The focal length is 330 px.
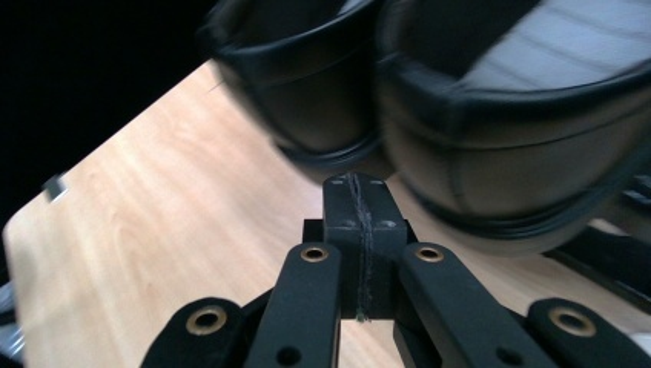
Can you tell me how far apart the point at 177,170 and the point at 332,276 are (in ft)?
1.191

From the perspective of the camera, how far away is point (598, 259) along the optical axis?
201 millimetres

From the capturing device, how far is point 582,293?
0.668 ft

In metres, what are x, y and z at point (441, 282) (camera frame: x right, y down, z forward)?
(0.023, 0.019, 0.064)

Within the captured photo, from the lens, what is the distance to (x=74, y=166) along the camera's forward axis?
458mm

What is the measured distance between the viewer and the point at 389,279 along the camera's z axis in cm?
8.4

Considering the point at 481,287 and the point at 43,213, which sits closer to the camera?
the point at 481,287

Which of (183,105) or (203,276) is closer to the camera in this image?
(203,276)

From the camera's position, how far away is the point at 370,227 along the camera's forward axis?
0.270ft

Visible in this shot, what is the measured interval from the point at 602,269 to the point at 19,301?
516mm

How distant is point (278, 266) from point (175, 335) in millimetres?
228

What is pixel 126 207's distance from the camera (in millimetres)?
378

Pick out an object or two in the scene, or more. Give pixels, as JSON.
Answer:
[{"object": "shoes", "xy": [508, 129]}]

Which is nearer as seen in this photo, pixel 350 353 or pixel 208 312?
pixel 208 312

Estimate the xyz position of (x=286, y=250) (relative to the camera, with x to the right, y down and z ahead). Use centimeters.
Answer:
(-3.2, 5.6, 28.3)

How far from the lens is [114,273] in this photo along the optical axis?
32.9 centimetres

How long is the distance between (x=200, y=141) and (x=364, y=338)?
11.56 inches

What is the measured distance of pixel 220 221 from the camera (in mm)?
324
